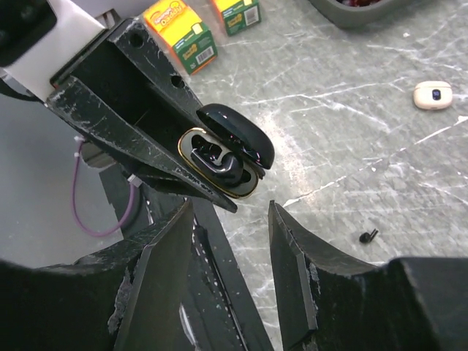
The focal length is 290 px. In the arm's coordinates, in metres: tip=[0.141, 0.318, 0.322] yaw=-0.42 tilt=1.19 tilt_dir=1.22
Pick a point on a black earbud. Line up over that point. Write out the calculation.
Black earbud: pixel (227, 173)
Spot straight below the gripper: (271, 246)
Error right in the image ≈ -0.003 m
Error up in the image ≈ 0.023 m
Image right, in the arm's axes = (cos(yaw), sin(yaw)) = (cos(-0.42), sin(-0.42)) = (0.913, -0.408)
Image up, in the arm's axes = (-sin(yaw), cos(yaw)) = (0.408, 0.913)
Move = error right × image right + error up × image up = -0.003 × (0.913, -0.408) + 0.023 × (0.408, 0.913) = (0.007, 0.022) m
Goal = tip + move = (0.141, 0.318) + (0.007, 0.022) = (0.148, 0.340) m
Distance to move = √(0.007² + 0.022²) = 0.023 m
Already lined up (within 0.02 m)? 0.023 ≥ 0.02, so no
